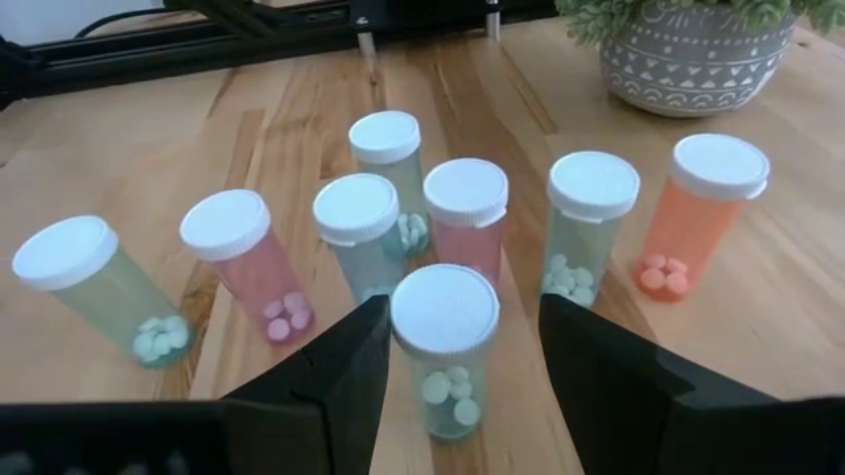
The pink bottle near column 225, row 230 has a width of 22 millimeters.
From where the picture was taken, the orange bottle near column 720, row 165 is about 129 millimeters away.
